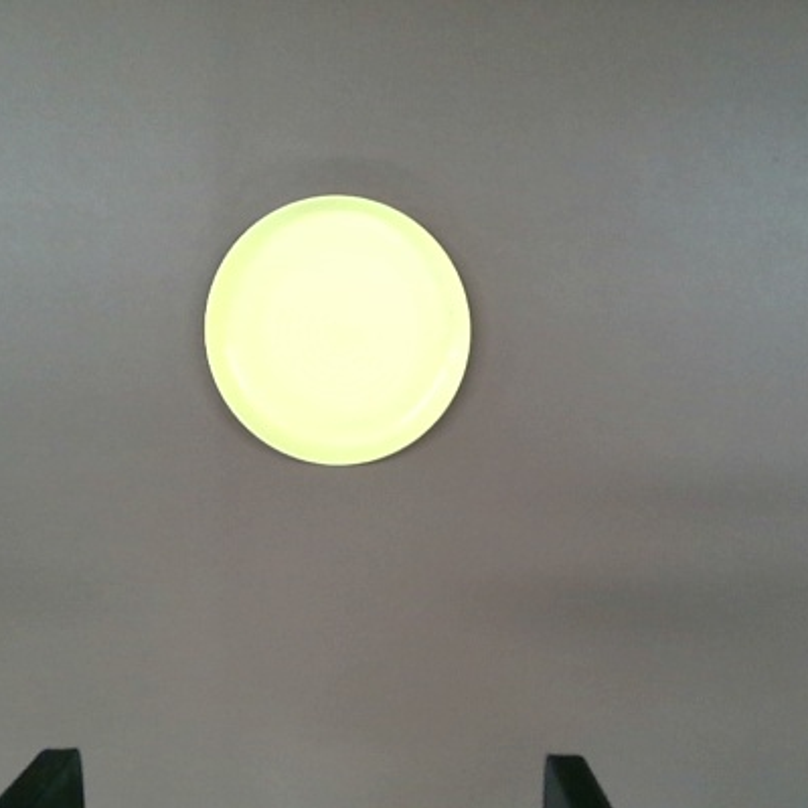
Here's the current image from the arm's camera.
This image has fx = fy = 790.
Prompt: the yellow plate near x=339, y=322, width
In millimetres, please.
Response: 184 mm

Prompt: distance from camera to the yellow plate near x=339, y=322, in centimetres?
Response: 55.9 cm

